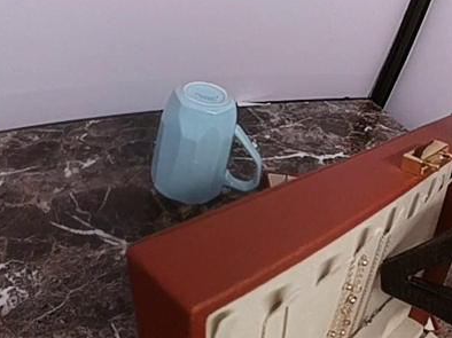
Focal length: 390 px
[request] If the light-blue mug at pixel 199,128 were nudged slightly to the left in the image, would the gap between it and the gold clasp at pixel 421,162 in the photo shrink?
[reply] no
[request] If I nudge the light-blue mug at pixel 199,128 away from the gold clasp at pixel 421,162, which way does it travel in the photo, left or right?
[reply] left
